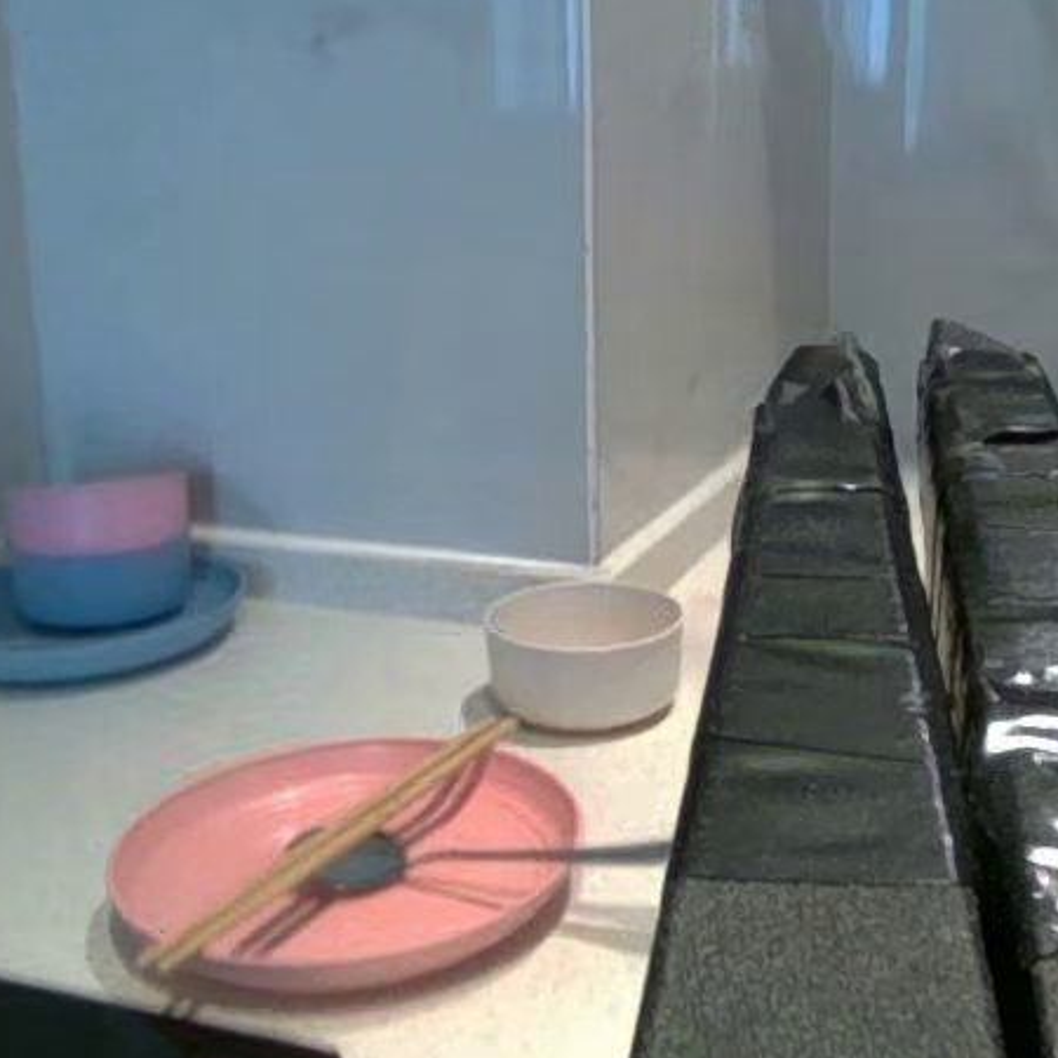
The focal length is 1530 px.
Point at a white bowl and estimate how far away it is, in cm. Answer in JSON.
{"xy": [588, 680], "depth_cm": 82.2}
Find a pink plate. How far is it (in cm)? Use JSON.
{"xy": [494, 828], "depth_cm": 70.9}
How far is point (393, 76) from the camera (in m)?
0.928
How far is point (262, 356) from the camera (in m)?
1.015
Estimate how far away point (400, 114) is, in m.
0.934
